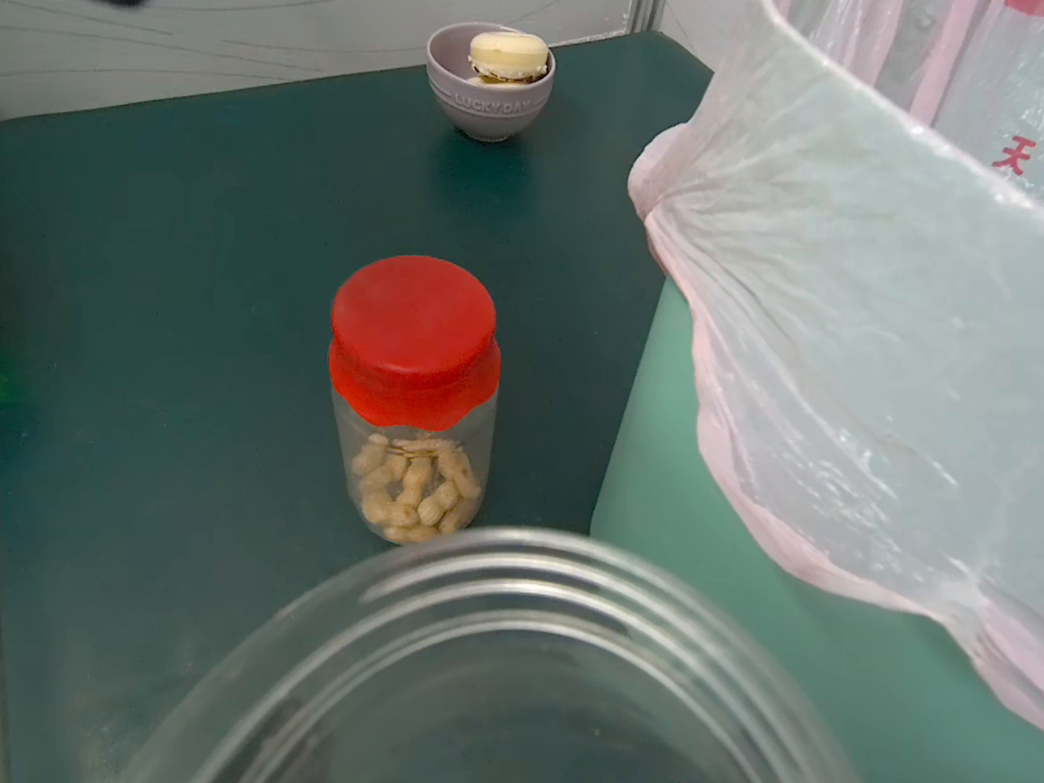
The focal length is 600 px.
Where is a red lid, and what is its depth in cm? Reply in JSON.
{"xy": [414, 357], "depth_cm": 23.1}
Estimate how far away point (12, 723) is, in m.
0.255
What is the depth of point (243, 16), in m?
0.585
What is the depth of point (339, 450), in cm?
35.7
